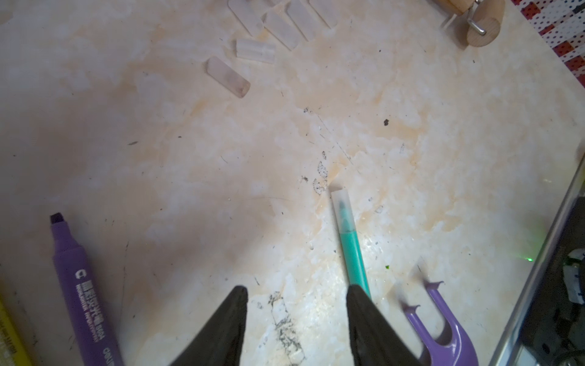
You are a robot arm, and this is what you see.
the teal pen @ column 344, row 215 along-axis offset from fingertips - 86 mm.
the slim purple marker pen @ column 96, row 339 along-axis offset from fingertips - 13 mm.
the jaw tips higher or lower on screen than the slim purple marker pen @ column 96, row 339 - Higher.
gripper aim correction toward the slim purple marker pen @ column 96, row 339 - 130 mm left / 58 mm down.
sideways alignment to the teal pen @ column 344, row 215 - 43 mm right.
